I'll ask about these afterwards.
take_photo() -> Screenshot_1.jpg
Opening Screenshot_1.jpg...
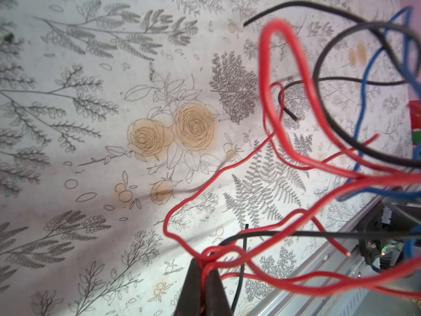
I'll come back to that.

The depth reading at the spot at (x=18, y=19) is 10 cm.
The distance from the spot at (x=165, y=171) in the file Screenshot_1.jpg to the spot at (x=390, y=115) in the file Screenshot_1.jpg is 50 cm.
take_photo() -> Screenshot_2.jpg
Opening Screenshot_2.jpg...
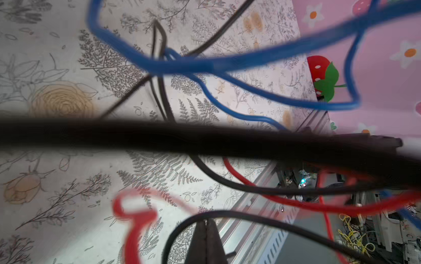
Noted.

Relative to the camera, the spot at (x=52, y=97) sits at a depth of 13 cm.
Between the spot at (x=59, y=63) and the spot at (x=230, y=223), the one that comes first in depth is the spot at (x=59, y=63).
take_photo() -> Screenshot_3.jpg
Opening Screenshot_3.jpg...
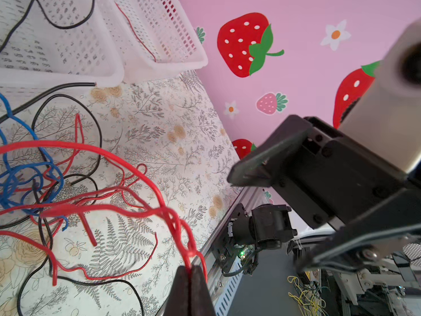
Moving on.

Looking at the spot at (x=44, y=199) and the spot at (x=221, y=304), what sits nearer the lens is the spot at (x=44, y=199).
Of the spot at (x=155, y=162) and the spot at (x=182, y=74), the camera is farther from the spot at (x=182, y=74).
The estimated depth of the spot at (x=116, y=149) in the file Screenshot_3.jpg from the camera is 33 cm.
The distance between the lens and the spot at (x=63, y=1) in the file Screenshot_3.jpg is 27 cm.
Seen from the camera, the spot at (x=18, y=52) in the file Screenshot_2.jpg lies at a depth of 12 cm.
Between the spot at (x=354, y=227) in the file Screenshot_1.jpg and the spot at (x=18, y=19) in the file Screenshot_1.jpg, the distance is 44 cm.
